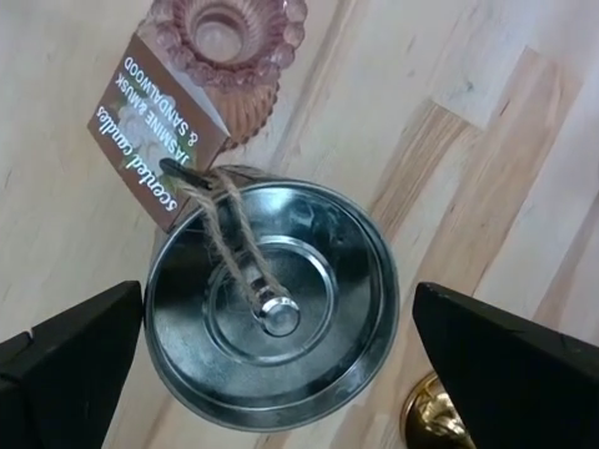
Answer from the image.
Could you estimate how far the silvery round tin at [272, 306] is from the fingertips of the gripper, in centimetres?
Approximately 1.3 centimetres

